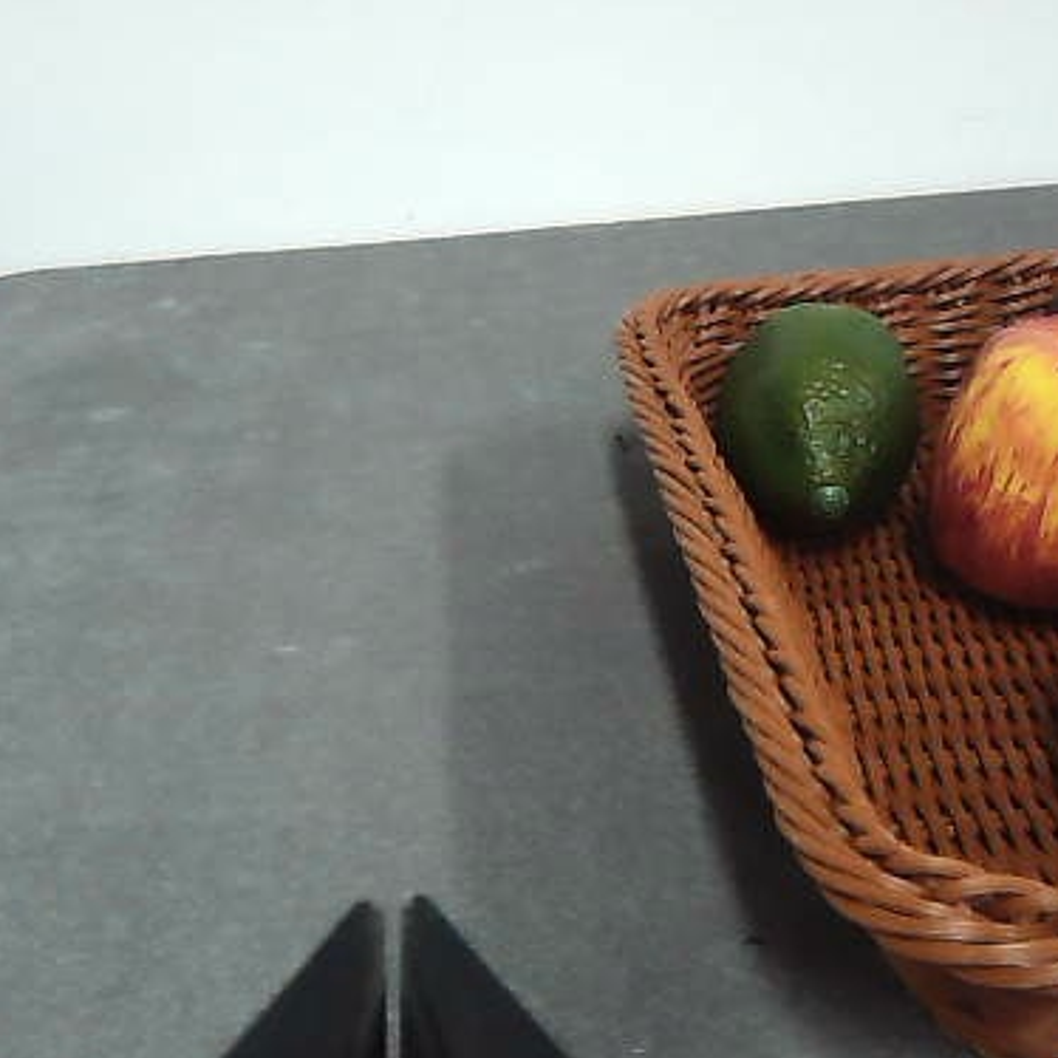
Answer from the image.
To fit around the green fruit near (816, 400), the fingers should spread 0.05 m.
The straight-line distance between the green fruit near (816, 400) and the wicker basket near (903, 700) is 0.09 m.
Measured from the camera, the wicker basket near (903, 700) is 0.31 m away.
